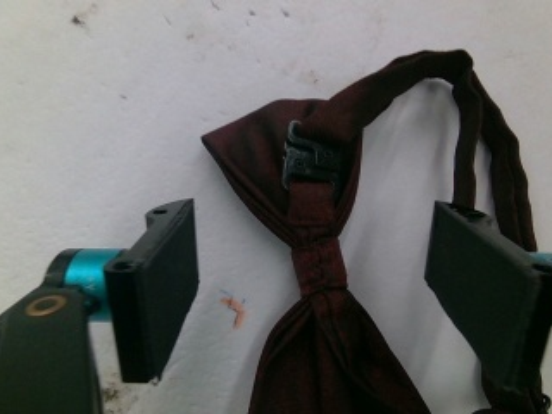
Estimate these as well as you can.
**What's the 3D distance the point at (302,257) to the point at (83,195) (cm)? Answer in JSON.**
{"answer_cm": 8.6}

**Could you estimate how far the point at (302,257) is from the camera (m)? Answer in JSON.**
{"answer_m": 0.115}

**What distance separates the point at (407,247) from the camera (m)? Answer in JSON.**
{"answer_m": 0.132}

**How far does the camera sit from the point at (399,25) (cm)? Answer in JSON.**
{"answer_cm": 15.4}

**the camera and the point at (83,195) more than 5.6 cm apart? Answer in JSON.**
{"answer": true}

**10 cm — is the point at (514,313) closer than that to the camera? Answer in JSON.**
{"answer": true}

